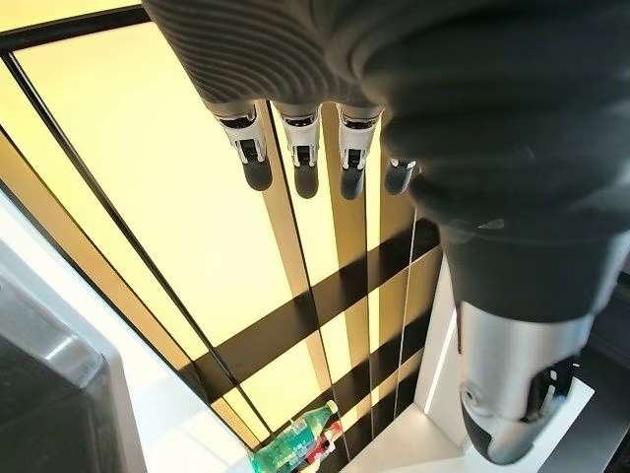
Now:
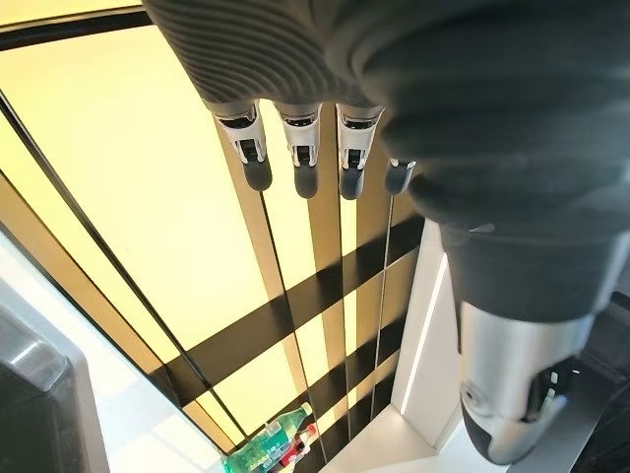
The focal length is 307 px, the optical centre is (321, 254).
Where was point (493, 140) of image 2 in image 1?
on the gripper
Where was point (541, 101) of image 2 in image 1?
on the gripper
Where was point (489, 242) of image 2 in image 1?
on the gripper
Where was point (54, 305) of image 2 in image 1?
[88, 303]
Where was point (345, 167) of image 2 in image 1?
on the gripper
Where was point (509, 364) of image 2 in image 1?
on the gripper
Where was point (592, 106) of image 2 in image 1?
on the gripper
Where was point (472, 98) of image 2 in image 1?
on the gripper
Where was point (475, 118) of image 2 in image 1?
on the gripper
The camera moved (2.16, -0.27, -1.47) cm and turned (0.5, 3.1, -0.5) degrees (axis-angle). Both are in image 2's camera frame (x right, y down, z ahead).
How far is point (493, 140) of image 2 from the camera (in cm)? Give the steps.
Match in image 1: it moves with the camera, so can't triangulate
Estimated depth ~ 5.7 cm
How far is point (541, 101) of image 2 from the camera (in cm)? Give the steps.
Match in image 1: it moves with the camera, so can't triangulate
Estimated depth ~ 5.1 cm
